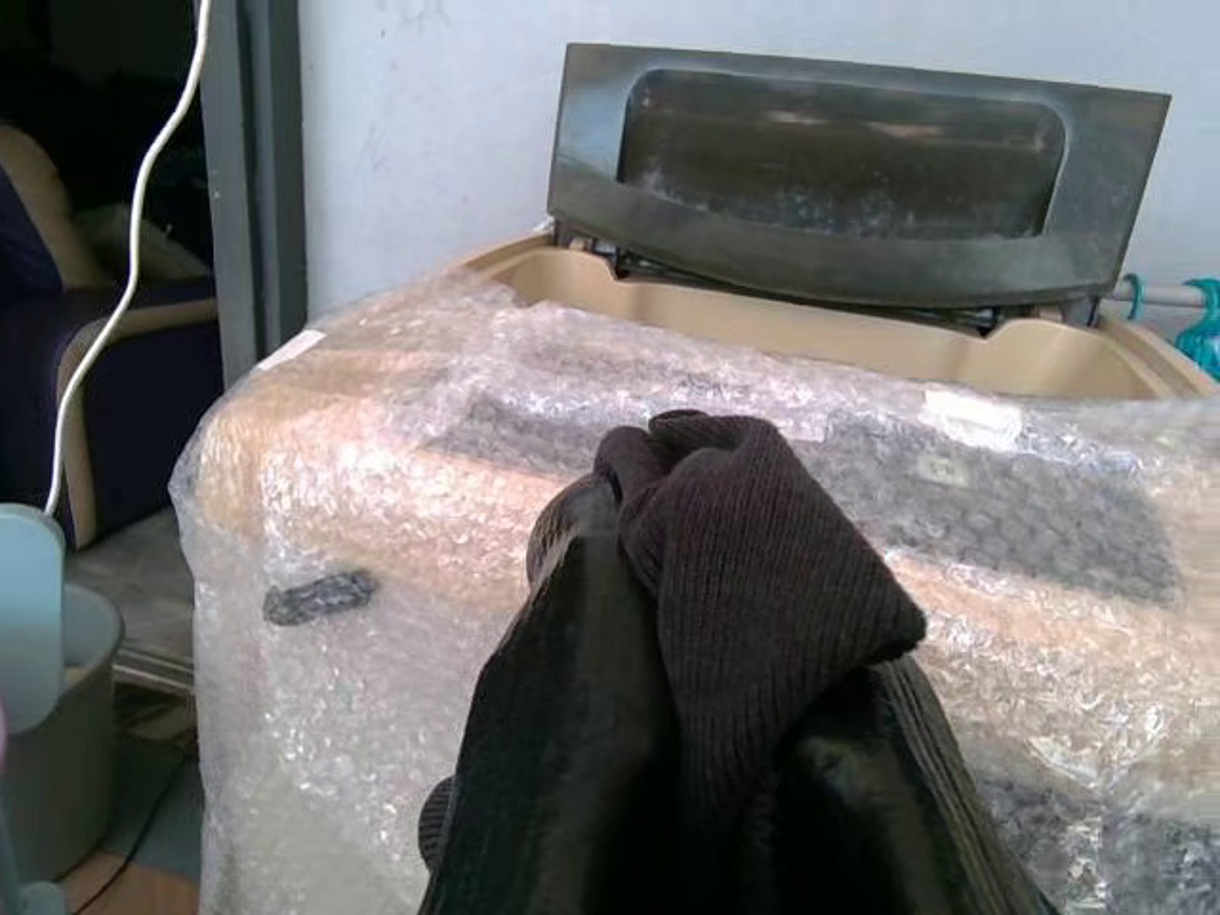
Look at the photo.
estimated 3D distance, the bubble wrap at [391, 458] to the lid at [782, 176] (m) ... 0.402
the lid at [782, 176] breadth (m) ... 0.162
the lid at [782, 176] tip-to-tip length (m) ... 0.422
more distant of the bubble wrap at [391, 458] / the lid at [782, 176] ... lid
